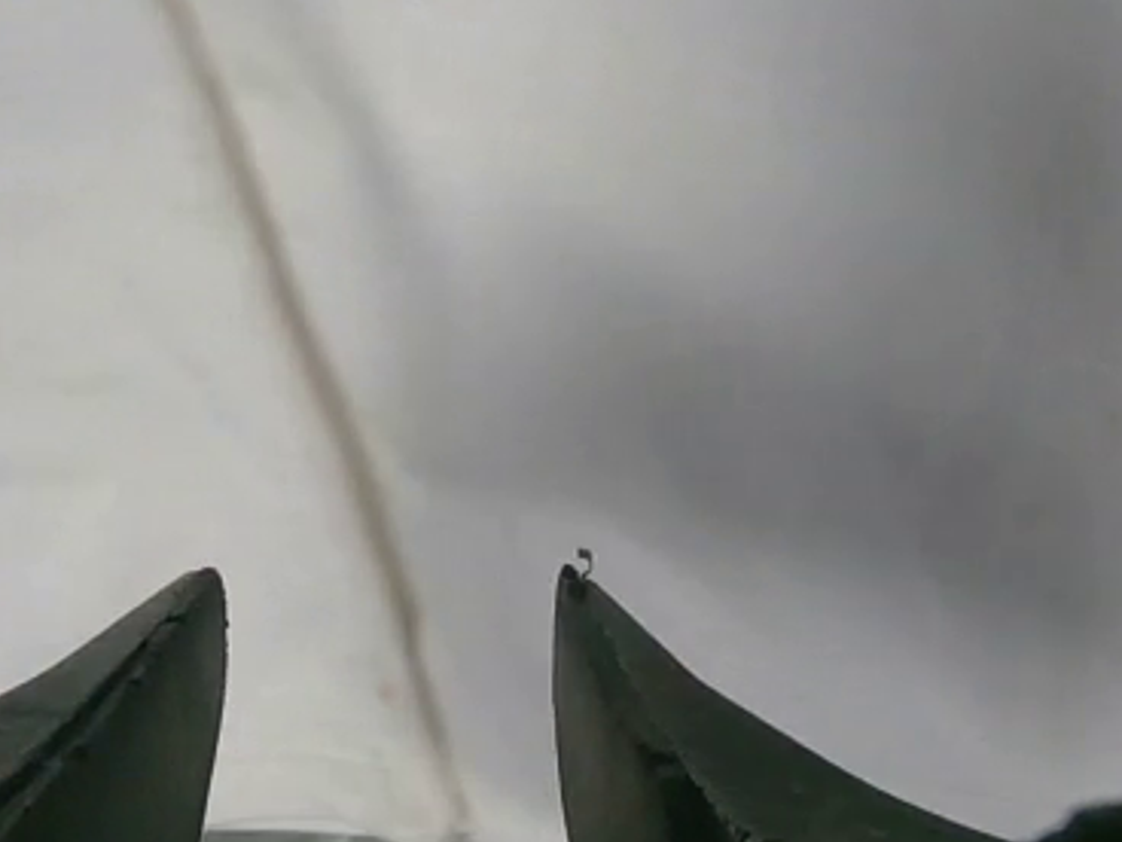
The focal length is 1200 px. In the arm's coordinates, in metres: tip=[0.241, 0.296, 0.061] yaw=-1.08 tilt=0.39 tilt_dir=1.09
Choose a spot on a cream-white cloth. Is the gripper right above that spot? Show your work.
Cream-white cloth: pixel (696, 80)
Spot straight below the gripper: (465, 414)
Gap right in the picture ≈ 0.030 m
Gap up in the picture ≈ 0.054 m
Picture right, in the arm's axes = (cos(yaw), sin(yaw)) = (cos(-1.08), sin(-1.08)) = (0.471, -0.882)
Picture up, in the arm's axes = (-sin(yaw), cos(yaw)) = (0.882, 0.471)
Move = gap right × picture right + gap up × picture up = 0.030 × (0.471, -0.882) + 0.054 × (0.882, 0.471) = (0.062, -0.001) m
New position = tip + move = (0.241, 0.296) + (0.062, -0.001) = (0.303, 0.295) m
Distance to move = √(0.062² + (-0.001)²) = 0.062 m
Lined up (within 0.02 m)? 0.062 ≥ 0.02, so no
